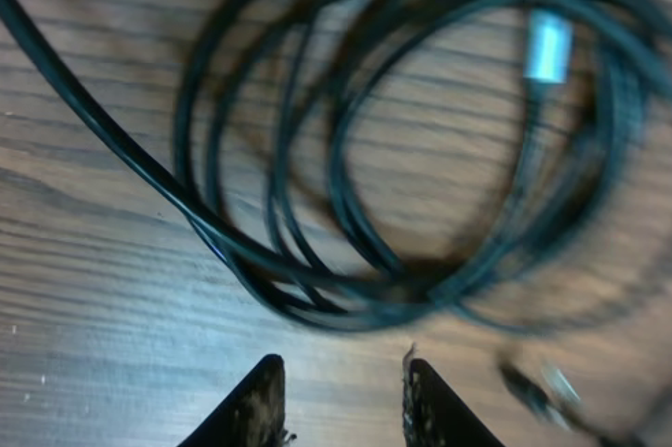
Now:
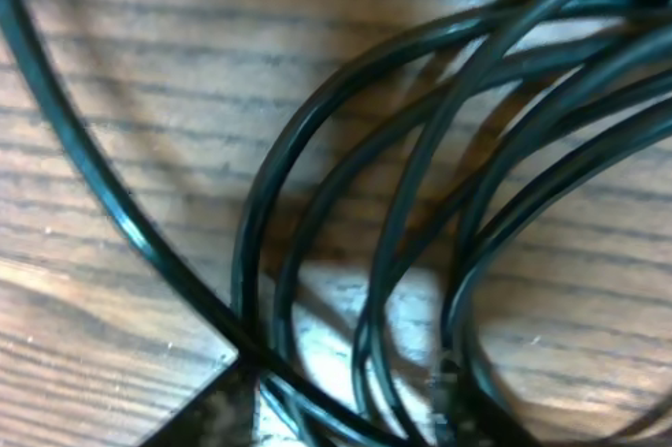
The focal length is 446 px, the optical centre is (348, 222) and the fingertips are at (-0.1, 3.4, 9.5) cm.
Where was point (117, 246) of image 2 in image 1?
[70, 126]
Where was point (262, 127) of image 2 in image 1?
[183, 30]
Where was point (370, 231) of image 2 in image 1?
[265, 108]
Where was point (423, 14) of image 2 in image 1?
out of view
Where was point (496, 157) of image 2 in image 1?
[344, 52]
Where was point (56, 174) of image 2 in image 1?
[17, 65]
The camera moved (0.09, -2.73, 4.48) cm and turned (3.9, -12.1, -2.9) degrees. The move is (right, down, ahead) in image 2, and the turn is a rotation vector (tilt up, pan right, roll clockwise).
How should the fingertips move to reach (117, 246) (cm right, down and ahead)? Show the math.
In image 1: (70, 126)
Lens distortion: small
Without the rotation = (70, 126) rotated by (-3.9, 12.1, 2.9) degrees = (193, 155)
Disparity in y = 155 - 246 = -91 px
Pixels from centre = 155 - 222 = -67 px
Depth = (focal length × move down - pixels from centre × move ahead) / disparity = (446 × (-2.73) - (-67) × 4.48) / (-91) = (-1217.58 - (-300.16)) / (-91) = -917.42 / (-91) = 10.1 cm
Right of the camera = (x - centre x) × depth / focal length = (117 - 348) × 10.1 / 446 = -5.2 cm
Down from the camera = (y - centre y) × depth / focal length = (246 - 222) × 10.1 / 446 = 0.5 cm
Offset = (right, down, depth) - fingertips = (-5.2, 0.5, 10.1) - (-0.1, 3.4, 9.5) = (-5.1, -2.9, 0.6) cm
Between the fingers? no
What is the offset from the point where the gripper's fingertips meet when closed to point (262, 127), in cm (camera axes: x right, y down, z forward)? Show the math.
In image 1: (183, 30)
Lens distortion: small
Without the rotation = (183, 30) rotated by (-3.9, 12.1, 2.9) degrees = (295, 68)
Disparity in y = 68 - 127 = -59 px
Pixels from centre = 68 - 222 = -154 px
Depth = (focal length × move down - pixels from centre × move ahead) / disparity = (446 × (-2.73) - (-154) × 4.48) / (-59) = (-1217.58 - (-689.92)) / (-59) = -527.66 / (-59) = 8.9 cm
Right of the camera = (x - centre x) × depth / focal length = (262 - 348) × 8.9 / 446 = -1.7 cm
Down from the camera = (y - centre y) × depth / focal length = (127 - 222) × 8.9 / 446 = -1.9 cm
Offset = (right, down, depth) - fingertips = (-1.7, -1.9, 8.9) - (-0.1, 3.4, 9.5) = (-1.6, -5.3, -0.6) cm
Between the fingers? no
